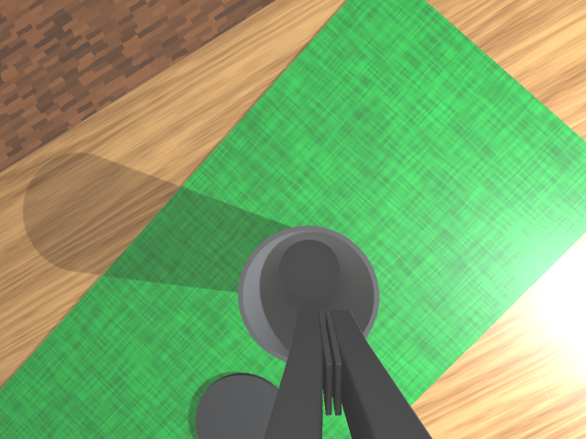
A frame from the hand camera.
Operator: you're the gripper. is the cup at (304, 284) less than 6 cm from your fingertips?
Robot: No
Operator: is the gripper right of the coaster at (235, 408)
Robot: Yes
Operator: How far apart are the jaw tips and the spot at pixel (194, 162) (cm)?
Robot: About 20.3 cm straight-line.
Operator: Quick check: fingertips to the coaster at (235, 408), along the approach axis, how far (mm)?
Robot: Close to 119 mm.
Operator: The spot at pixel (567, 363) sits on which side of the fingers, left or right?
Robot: Right, I think.
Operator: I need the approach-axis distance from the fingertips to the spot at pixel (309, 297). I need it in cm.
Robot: 13.1 cm or so.
